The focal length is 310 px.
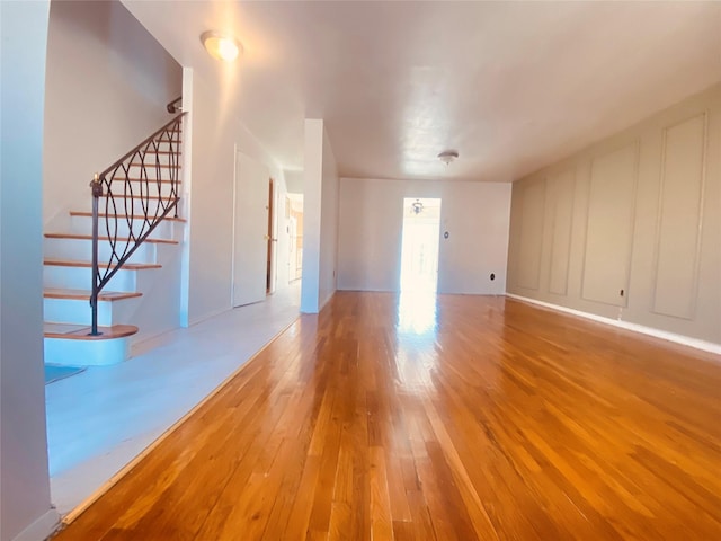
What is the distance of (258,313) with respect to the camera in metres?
3.47

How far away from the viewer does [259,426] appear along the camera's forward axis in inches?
47.7

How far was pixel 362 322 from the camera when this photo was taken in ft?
10.7

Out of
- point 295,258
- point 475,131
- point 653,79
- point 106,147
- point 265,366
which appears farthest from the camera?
point 295,258

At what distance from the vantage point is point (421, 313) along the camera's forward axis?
13.0 feet

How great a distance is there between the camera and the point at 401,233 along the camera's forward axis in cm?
638

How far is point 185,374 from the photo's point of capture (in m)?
1.69

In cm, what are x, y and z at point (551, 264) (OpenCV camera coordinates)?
(301, -10, 489)

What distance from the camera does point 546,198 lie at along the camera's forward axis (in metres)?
5.08

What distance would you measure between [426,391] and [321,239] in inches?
99.9

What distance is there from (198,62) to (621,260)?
4.72m

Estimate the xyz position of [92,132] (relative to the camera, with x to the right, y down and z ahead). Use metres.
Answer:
(-2.50, -1.29, 2.90)

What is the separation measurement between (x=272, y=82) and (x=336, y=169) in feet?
8.73

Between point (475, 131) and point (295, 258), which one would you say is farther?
point (295, 258)

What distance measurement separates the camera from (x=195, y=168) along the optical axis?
110 inches

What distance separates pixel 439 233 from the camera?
650cm

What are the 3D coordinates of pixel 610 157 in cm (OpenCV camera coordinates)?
(303, -137, 377)

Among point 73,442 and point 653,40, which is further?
point 653,40

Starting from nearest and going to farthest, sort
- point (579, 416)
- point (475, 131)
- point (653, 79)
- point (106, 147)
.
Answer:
point (579, 416), point (653, 79), point (106, 147), point (475, 131)

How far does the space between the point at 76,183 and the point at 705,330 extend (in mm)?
5543

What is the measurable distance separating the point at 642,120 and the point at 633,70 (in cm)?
120

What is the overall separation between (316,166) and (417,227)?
9240mm

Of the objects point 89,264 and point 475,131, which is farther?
point 475,131
